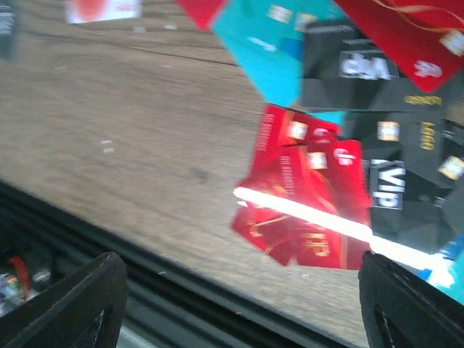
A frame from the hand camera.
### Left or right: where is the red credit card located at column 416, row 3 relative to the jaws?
Right, judging by the image.

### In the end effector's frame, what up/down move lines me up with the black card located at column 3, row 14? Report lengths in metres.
The up/down move of the end effector in its own frame that lines it up with the black card located at column 3, row 14 is 0.062 m up.

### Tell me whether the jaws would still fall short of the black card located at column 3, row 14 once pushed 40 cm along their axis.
no

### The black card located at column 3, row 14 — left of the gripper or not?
yes

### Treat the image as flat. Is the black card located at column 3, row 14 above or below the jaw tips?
The black card located at column 3, row 14 appears above the jaw tips in the image.

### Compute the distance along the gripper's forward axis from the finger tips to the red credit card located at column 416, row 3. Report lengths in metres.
About 0.123 m, forward only.

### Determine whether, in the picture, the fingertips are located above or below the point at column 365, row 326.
The fingertips appear above the point at column 365, row 326 in the picture.

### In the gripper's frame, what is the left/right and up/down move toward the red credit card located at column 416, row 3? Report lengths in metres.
Go 0.094 m to the right and 0.072 m up.

